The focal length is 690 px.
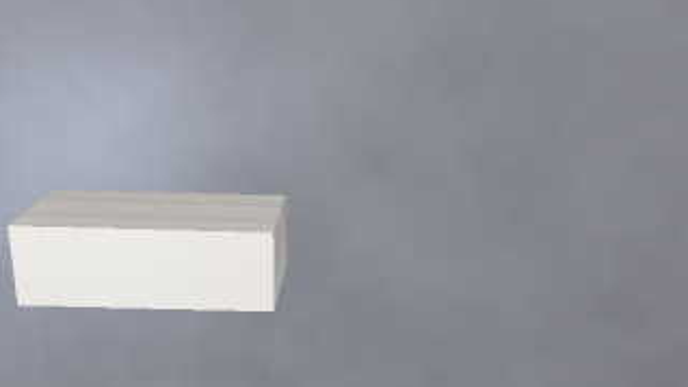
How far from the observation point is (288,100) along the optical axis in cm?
31.7

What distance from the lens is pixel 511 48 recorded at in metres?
0.305

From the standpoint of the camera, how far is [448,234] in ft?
1.105

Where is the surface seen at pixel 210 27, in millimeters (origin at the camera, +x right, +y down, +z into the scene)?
(-59, -74, 307)

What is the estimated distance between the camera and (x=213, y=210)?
1.028 ft

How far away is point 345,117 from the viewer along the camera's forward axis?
31.9 centimetres

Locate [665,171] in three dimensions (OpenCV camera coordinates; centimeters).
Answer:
(15.2, -1.0, 32.1)

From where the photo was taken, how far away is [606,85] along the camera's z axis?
0.309m

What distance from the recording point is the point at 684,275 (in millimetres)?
339

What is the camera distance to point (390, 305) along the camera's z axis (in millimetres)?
351
